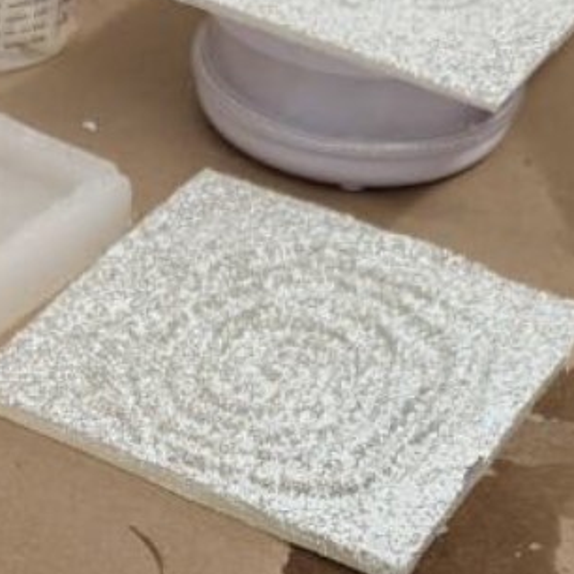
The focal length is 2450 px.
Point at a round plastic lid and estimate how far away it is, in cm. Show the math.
Location: (334, 113)
Edges: (196, 75), (492, 151)
Span in the image = √((492 - 196)² + (151 - 75)²) = 306 px
True span ≈ 10.9 cm
Distance = focal length · true span / span in the image = 2450 · 10.9 / 306 = 87.3 cm
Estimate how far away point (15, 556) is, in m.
0.740
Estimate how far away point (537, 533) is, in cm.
75.3
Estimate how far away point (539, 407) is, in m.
0.796
